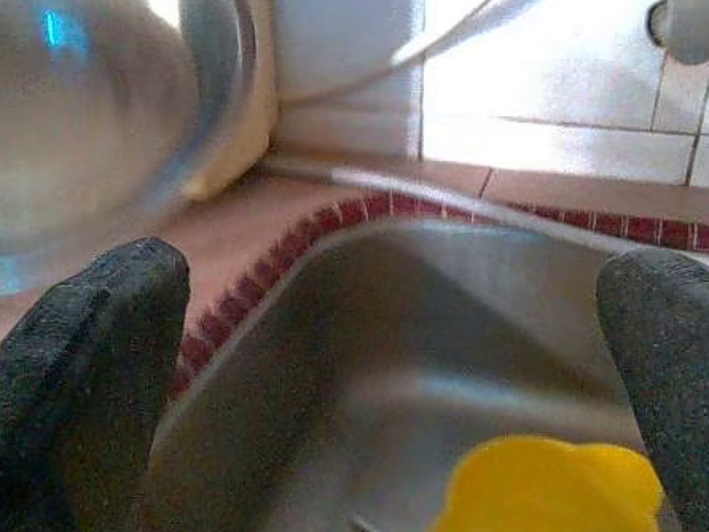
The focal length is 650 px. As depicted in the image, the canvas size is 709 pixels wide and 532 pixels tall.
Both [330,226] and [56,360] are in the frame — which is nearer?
[56,360]

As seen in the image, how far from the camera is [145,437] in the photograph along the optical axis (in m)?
0.08

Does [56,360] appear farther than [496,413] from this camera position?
No

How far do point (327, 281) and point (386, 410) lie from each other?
102 mm

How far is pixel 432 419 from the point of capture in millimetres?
432

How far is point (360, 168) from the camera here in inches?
17.27

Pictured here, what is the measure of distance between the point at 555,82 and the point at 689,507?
391 millimetres

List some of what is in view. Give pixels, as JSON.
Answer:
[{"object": "bowl", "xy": [16, 80]}]

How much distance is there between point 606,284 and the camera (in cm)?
10.3

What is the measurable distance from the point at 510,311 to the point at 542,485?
0.375 ft

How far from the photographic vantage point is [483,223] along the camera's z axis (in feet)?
1.32

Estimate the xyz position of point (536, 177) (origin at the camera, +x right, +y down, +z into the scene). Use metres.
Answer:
(0.126, -0.062, 0.444)

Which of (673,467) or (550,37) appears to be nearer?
(673,467)

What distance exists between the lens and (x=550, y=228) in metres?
0.39

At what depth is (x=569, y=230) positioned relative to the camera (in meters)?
0.38

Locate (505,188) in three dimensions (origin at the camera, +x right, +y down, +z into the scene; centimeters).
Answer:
(10.1, -5.2, 43.0)

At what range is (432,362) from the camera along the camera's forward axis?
44.7cm

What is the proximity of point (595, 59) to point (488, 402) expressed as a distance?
236mm
